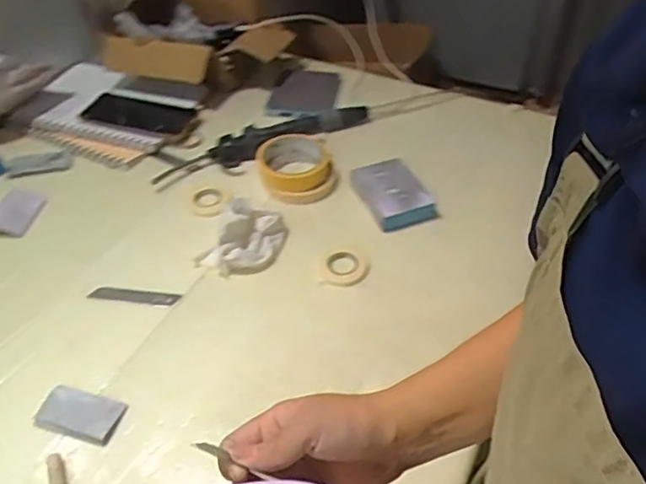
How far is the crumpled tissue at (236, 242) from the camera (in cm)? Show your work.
Opposite edges: (264, 208), (223, 276)
Actual size ≈ 9.1 cm
Apparent size = √((264 - 223)² + (276 - 208)²) = 79 px
Focal length ≈ 580 px
Depth = focal length · actual size / apparent size = 580 · 9.1 / 79 = 66.8 cm
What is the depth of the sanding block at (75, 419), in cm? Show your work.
Opposite edges: (42, 402), (117, 424)
Actual size ≈ 7.2 cm
Apparent size = √((117 - 42)² + (424 - 402)²) = 78 px
Depth = focal length · actual size / apparent size = 580 · 7.2 / 78 = 53.5 cm
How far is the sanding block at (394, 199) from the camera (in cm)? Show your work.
Opposite edges: (351, 171), (438, 216)
Actual size ≈ 12.1 cm
Apparent size = √((438 - 351)² + (216 - 171)²) = 98 px
Depth = focal length · actual size / apparent size = 580 · 12.1 / 98 = 71.6 cm
